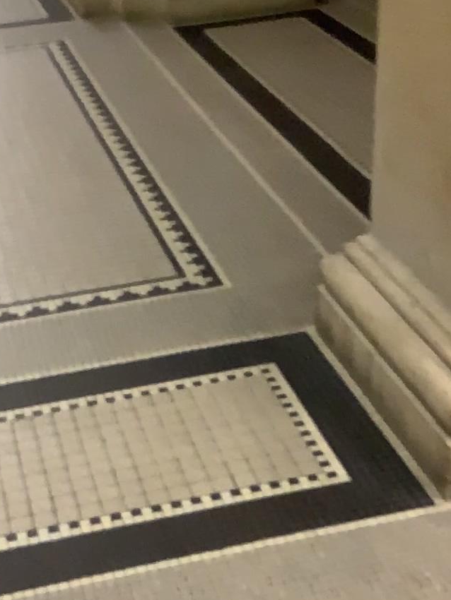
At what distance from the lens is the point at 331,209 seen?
339 cm

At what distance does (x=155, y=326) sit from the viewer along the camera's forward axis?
2.80m

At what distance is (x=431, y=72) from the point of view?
212cm

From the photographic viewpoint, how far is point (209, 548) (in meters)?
2.03

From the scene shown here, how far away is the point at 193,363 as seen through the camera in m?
2.62

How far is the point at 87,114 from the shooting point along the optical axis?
426 cm

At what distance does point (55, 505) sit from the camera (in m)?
2.16

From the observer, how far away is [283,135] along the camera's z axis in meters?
3.97

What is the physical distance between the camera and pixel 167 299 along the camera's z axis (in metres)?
2.92
